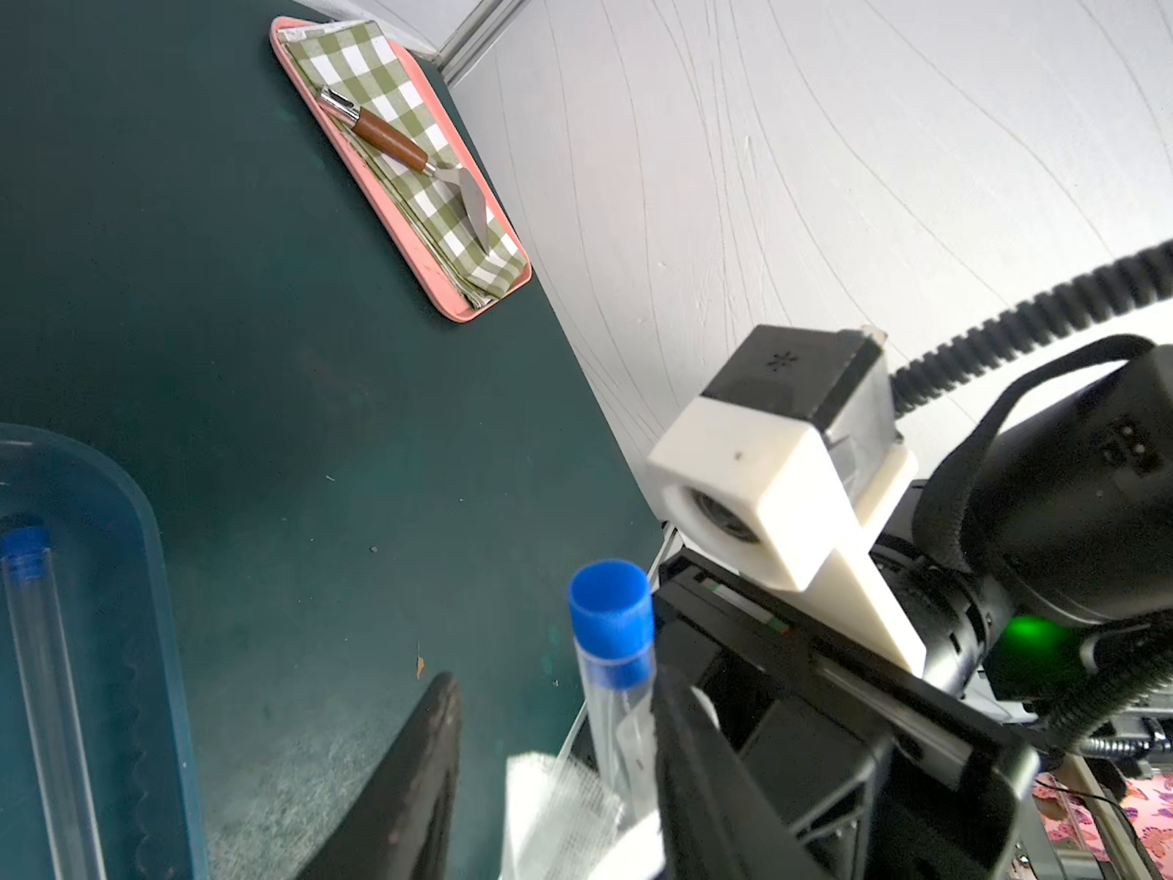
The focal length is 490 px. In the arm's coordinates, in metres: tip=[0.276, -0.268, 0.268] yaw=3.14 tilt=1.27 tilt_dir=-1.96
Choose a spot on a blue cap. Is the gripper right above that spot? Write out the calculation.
Blue cap: at (619, 612)
Where the gripper would land: (556, 703)
Gap right in the image ≈ -0.007 m (measured in the arm's xy plane; from this camera angle, the point appears right of the landing spot)
Gap up in the image ≈ 0.011 m
Image right, in the arm's axes = (cos(yaw), sin(yaw)) = (cos(3.14), sin(3.14)) = (-1.000, 0.002)
Image up, in the arm's axes = (-sin(yaw), cos(yaw)) = (-0.002, -1.000)
Move = gap right × image right + gap up × image up = -0.007 × (-1.000, 0.002) + 0.011 × (-0.002, -1.000) = (0.007, -0.011) m
Target = tip + move = (0.276, -0.268) + (0.007, -0.011) = (0.283, -0.279) m
Distance to move = √(0.007² + (-0.011)²) = 0.013 m
Lined up (within 0.02 m)? 0.013 < 0.02, so yes
